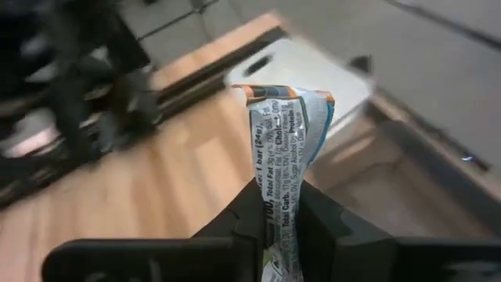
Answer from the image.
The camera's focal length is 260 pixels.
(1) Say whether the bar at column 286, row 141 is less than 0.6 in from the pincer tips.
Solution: No
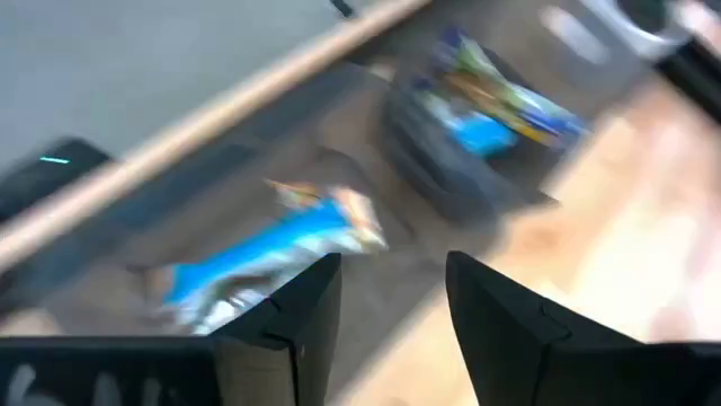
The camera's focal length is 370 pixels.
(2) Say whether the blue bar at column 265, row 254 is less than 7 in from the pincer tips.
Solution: Yes
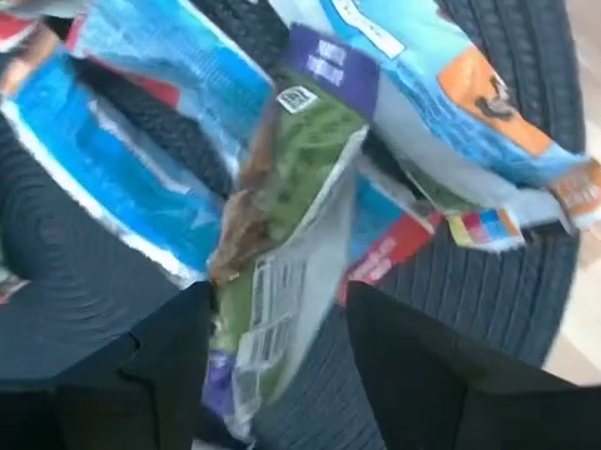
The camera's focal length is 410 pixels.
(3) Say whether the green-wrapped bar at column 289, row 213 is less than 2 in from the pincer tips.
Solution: Yes
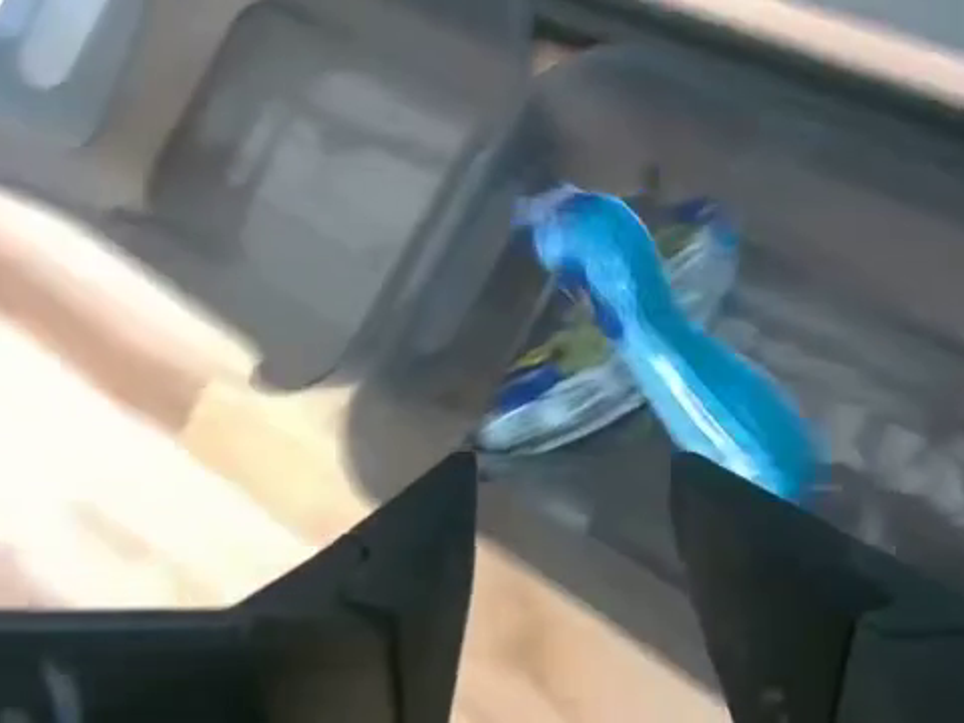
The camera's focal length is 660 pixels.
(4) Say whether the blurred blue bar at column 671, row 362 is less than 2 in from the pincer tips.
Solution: No
